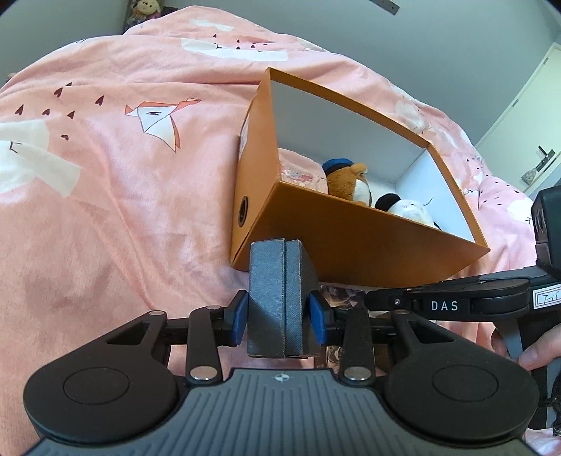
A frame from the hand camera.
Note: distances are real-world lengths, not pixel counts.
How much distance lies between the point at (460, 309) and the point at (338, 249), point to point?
11.6 centimetres.
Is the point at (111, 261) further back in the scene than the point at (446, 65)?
No.
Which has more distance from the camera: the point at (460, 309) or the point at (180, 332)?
The point at (460, 309).
